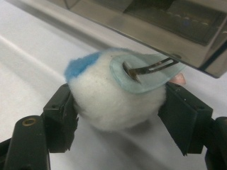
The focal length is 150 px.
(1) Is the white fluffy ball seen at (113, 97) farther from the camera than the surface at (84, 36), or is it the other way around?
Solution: The surface at (84, 36)
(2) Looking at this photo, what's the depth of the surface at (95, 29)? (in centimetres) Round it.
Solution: Approx. 17 cm
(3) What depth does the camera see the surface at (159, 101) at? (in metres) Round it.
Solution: Approx. 0.08 m
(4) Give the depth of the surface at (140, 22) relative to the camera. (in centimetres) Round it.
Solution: Approx. 6 cm
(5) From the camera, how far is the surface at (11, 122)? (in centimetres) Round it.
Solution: Approx. 12 cm
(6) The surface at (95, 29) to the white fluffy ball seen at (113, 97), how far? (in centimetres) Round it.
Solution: Approx. 12 cm
